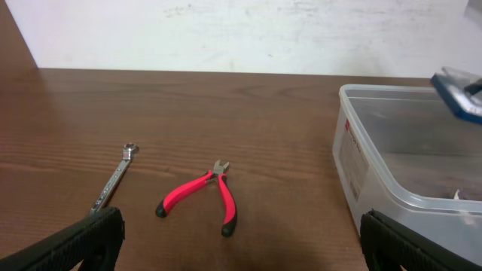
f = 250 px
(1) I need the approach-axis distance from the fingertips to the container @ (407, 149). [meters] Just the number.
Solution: 0.235
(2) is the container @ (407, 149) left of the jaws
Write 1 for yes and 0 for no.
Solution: 0
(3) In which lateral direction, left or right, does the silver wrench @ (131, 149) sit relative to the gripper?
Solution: left
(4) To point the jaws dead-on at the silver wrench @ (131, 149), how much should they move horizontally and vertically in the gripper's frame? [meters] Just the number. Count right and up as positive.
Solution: (-0.157, -0.096)
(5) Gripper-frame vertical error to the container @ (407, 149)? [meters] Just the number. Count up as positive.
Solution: -0.099
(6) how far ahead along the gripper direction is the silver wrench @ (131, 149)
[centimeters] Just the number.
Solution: 22.9
